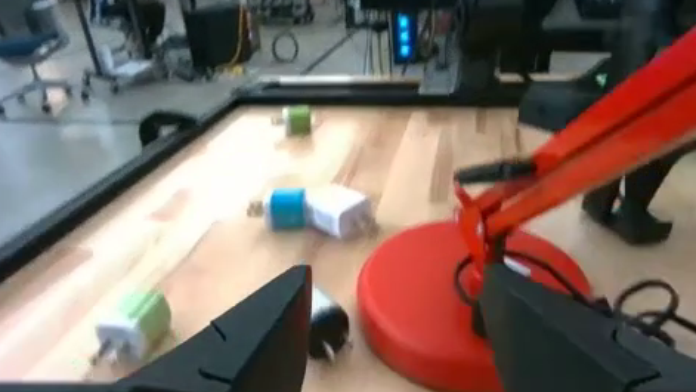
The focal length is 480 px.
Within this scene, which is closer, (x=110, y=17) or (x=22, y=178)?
(x=22, y=178)

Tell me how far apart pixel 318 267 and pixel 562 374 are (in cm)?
30.1

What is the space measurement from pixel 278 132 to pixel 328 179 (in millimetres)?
169

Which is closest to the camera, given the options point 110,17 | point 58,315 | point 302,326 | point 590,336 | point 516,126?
point 590,336

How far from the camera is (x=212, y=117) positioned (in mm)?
678

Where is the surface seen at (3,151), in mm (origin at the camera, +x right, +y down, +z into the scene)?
(-2186, -281, 3058)

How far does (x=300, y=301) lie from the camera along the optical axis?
0.088m

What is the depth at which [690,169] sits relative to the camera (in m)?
0.459

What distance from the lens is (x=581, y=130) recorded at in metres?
0.160

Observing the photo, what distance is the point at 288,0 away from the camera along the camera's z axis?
520.8cm

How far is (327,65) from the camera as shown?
4029mm

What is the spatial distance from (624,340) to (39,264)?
44.8 cm

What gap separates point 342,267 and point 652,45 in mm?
272

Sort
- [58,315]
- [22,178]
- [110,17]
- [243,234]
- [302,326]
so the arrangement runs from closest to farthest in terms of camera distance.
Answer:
[302,326] → [58,315] → [243,234] → [22,178] → [110,17]

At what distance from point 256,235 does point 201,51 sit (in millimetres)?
4221

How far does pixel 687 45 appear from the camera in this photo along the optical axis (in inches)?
4.34

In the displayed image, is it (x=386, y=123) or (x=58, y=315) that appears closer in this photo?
(x=58, y=315)

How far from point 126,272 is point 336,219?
0.171 meters

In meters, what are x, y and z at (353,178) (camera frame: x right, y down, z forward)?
(0.006, -0.018, 0.498)

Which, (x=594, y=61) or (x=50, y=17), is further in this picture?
(x=50, y=17)

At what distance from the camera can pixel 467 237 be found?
28.3 cm

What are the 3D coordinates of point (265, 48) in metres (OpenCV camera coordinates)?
(-0.831, -1.488, 4.841)

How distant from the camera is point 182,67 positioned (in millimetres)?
4349
